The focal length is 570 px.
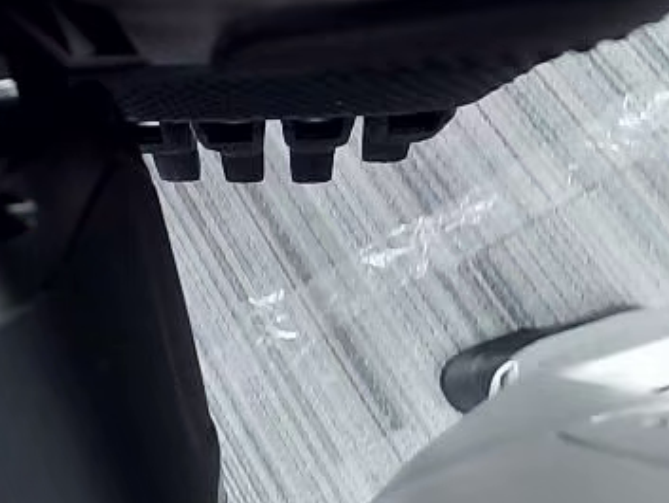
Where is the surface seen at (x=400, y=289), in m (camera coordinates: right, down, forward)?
(0.067, 0.039, 0.604)

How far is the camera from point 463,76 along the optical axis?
0.230 feet

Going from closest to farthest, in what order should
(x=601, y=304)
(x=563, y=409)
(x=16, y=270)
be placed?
(x=16, y=270) → (x=563, y=409) → (x=601, y=304)

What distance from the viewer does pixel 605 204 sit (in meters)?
0.592

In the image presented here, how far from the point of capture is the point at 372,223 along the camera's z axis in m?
0.617

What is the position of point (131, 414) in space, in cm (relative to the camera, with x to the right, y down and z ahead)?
(-2.2, 1.8, 5.9)

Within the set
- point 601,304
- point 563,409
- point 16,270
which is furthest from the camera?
point 601,304

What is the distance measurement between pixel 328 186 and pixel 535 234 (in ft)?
0.688

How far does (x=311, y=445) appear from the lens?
0.592m

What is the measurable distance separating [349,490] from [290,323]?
0.177 meters

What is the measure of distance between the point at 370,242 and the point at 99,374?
564 mm

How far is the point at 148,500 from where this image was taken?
6.2 centimetres

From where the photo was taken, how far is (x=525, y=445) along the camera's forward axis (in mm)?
131

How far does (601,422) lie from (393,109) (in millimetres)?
101

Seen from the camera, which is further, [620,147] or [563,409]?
[620,147]

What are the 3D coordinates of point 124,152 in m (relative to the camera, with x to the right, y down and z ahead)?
(-0.024, -0.011, 0.063)

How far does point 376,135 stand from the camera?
0.362ft

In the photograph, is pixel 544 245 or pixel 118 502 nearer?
pixel 118 502

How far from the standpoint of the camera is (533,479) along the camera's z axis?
11.4 cm

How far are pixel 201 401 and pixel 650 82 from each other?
2.098ft

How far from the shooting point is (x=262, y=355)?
611mm

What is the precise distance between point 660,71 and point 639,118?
5.1cm

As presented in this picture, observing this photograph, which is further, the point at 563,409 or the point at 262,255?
the point at 262,255
